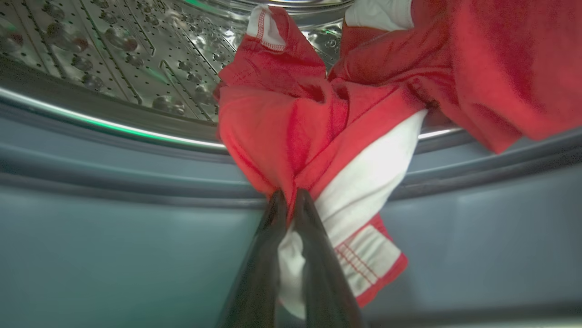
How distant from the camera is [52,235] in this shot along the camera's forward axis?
0.080m

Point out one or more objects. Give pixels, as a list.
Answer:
- steel drum (114, 54)
- grey gasket (114, 228)
- red-and-white clothes (318, 119)

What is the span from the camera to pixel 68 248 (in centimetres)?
8.1

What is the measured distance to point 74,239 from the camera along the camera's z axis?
8.3 centimetres

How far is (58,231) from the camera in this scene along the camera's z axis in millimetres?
82

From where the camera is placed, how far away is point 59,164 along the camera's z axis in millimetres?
90

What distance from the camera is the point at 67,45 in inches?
8.26
